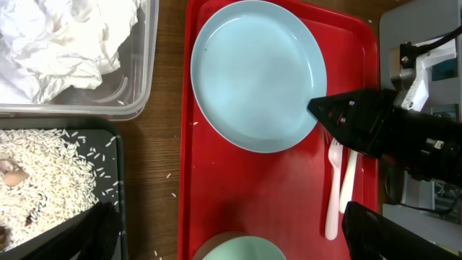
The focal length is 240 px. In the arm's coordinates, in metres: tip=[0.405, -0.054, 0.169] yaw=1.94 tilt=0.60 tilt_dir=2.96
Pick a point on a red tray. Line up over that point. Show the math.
Red tray: pixel (254, 193)
Where the gripper would land: (176, 167)
Offset right in the picture ≈ 0.098 m
Offset up in the picture ≈ -0.037 m
Picture right, in the arm's axes = (cos(yaw), sin(yaw)) = (cos(1.94), sin(1.94)) = (-0.361, 0.933)
Picture up, in the arm's axes = (-sin(yaw), cos(yaw)) = (-0.933, -0.361)
Move = offset right * picture right + offset up * picture up = 0.098 * (-0.361, 0.933) + (-0.037) * (-0.933, -0.361) = (-0.001, 0.105) m
Target = tip + move = (0.405, -0.054) + (-0.001, 0.105) = (0.404, 0.051) m
Length of the move = sqrt((-0.001)^2 + 0.105^2) = 0.105 m
Lined up before moving (within 0.02 m)? 0.105 >= 0.02, so no
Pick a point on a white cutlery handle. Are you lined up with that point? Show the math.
White cutlery handle: pixel (333, 209)
Where the gripper would land: (176, 167)
Offset right in the picture ≈ 0.218 m
Offset up in the picture ≈ -0.065 m
Picture right, in the arm's axes = (cos(yaw), sin(yaw)) = (cos(1.94), sin(1.94)) = (-0.361, 0.933)
Picture up, in the arm's axes = (-sin(yaw), cos(yaw)) = (-0.933, -0.361)
Move = offset right * picture right + offset up * picture up = 0.218 * (-0.361, 0.933) + (-0.065) * (-0.933, -0.361) = (-0.018, 0.227) m
Target = tip + move = (0.405, -0.054) + (-0.018, 0.227) = (0.387, 0.173) m
Length of the move = sqrt((-0.018)^2 + 0.227^2) = 0.228 m
Lined up (within 0.02 m)? 0.228 >= 0.02, so no
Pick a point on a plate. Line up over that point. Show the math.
Plate: pixel (258, 76)
Where the gripper would land: (176, 167)
Offset right in the picture ≈ 0.100 m
Offset up in the picture ≈ 0.112 m
Picture right, in the arm's axes = (cos(yaw), sin(yaw)) = (cos(1.94), sin(1.94)) = (-0.361, 0.933)
Picture up, in the arm's axes = (-sin(yaw), cos(yaw)) = (-0.933, -0.361)
Move = offset right * picture right + offset up * picture up = 0.100 * (-0.361, 0.933) + 0.112 * (-0.933, -0.361) = (-0.141, 0.053) m
Target = tip + move = (0.405, -0.054) + (-0.141, 0.053) = (0.264, -0.001) m
Length of the move = sqrt((-0.141)^2 + 0.053^2) = 0.151 m
Lined up before moving (within 0.02 m)? 0.151 >= 0.02, so no
